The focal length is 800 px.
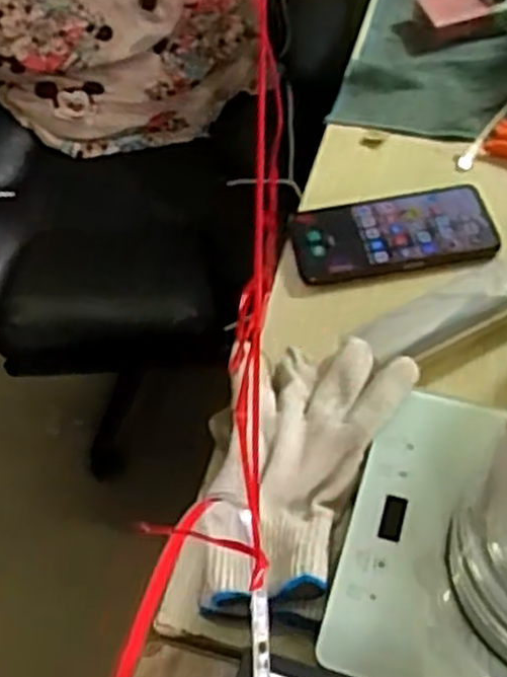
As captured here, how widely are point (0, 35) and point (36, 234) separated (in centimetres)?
27.4

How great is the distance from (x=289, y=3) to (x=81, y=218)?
1.408 ft

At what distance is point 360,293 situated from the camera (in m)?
0.639

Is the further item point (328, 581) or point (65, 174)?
point (65, 174)

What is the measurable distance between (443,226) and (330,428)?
23.4cm

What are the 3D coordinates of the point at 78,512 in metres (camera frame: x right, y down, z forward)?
(-0.305, 0.303, 1.389)

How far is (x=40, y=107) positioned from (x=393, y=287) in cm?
73.1

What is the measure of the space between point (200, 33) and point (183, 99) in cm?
9.2

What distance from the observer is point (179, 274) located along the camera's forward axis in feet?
3.475

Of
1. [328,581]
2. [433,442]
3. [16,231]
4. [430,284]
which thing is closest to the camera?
[328,581]

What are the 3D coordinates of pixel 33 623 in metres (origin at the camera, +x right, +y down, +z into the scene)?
(-0.360, 0.468, 1.304)

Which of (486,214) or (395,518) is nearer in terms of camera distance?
(395,518)

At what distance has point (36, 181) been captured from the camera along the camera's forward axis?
1.148m

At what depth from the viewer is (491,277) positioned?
0.617 metres

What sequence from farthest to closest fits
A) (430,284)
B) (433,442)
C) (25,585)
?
(25,585) > (430,284) > (433,442)

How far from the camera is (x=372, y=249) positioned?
654mm

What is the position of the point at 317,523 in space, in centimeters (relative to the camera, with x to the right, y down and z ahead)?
(3.9, 11.5, 49.7)

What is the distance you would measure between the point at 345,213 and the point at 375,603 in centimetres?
33.6

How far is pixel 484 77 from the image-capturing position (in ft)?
2.569

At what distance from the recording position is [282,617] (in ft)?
1.580

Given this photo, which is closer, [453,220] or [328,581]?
[328,581]

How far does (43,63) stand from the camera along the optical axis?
1120mm

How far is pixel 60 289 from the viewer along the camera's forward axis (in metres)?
1.063
